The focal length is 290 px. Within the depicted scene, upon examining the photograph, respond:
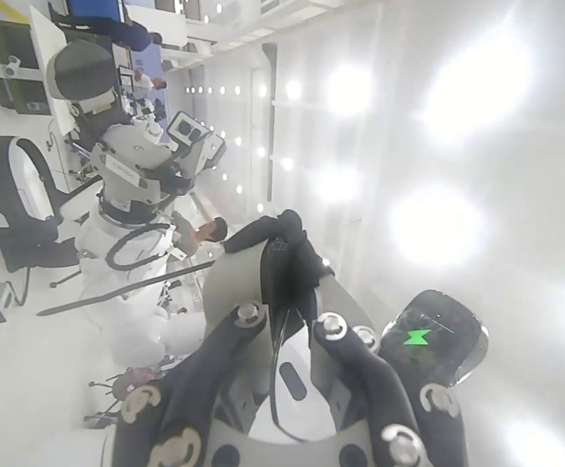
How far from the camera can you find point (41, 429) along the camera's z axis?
5.800 ft

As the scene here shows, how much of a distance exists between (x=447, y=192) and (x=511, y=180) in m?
0.525

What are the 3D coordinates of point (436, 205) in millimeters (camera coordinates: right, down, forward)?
(1448, -245, 2684)

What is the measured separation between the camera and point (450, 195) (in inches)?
101.75

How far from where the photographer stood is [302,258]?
0.128m

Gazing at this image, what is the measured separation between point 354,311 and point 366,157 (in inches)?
142.58

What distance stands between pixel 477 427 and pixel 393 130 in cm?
316.7

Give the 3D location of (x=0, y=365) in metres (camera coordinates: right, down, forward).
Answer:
(-1.454, 0.695, 1.580)

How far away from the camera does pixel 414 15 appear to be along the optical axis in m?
2.704

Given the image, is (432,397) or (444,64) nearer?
(432,397)

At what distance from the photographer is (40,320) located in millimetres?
2113

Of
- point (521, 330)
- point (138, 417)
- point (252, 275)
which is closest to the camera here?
point (138, 417)

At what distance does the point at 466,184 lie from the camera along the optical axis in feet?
8.051

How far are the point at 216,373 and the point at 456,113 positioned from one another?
2.857 metres

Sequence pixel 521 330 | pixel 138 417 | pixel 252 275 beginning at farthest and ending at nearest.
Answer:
pixel 521 330
pixel 252 275
pixel 138 417

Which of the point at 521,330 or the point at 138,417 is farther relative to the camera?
the point at 521,330

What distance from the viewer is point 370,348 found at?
8.7 centimetres

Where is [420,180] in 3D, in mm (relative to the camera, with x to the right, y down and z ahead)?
(1373, -507, 2870)

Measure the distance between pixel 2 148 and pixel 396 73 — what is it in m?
3.080

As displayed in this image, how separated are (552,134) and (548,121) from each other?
0.292ft

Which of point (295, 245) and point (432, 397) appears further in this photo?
point (295, 245)

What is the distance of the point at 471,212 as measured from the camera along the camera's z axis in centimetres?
242.2

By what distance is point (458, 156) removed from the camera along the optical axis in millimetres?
2495
